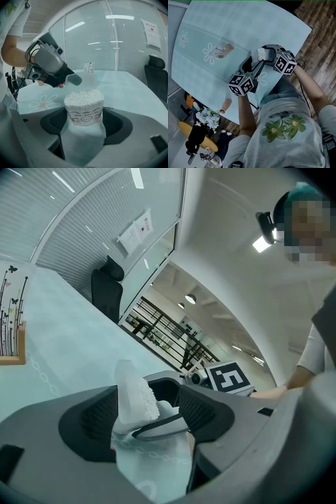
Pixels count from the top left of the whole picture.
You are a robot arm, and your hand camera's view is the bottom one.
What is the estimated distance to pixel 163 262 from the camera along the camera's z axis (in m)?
2.029

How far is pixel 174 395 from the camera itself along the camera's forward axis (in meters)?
0.192

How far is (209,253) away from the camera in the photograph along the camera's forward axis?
7.126 feet

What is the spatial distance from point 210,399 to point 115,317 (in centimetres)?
114.9

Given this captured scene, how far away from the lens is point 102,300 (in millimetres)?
717

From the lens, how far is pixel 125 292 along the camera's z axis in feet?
5.192

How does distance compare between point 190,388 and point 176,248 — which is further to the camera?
point 176,248

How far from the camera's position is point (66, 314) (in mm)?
210

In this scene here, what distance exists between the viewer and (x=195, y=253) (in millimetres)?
2161

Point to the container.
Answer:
(135, 394)

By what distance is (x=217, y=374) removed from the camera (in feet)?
0.502

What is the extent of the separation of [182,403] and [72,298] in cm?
52.2

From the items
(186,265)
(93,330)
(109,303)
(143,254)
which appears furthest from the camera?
(186,265)

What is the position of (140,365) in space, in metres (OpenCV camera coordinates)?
(-0.092, 0.101, 0.314)

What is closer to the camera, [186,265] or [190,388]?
[190,388]

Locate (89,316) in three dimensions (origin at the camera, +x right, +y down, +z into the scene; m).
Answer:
(-0.303, -0.080, 0.309)

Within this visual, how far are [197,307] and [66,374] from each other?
431.6 cm

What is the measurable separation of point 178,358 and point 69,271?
3.015m
